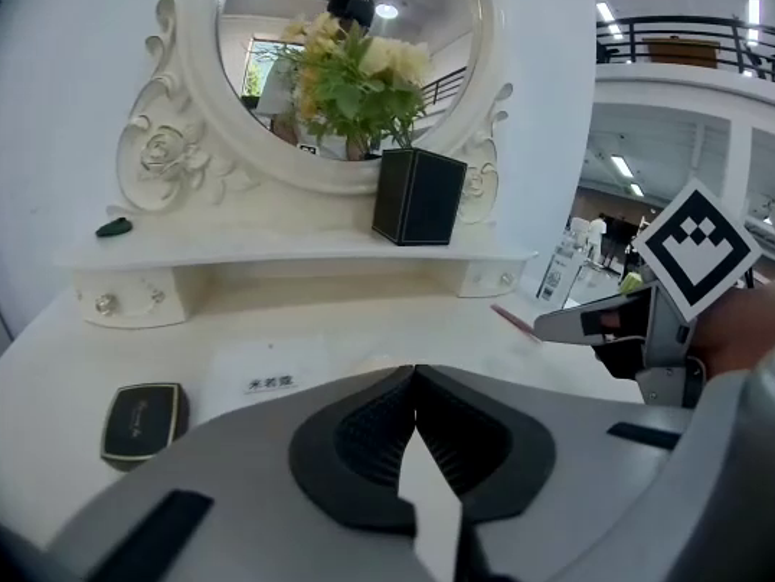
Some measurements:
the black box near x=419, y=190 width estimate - 11.0cm
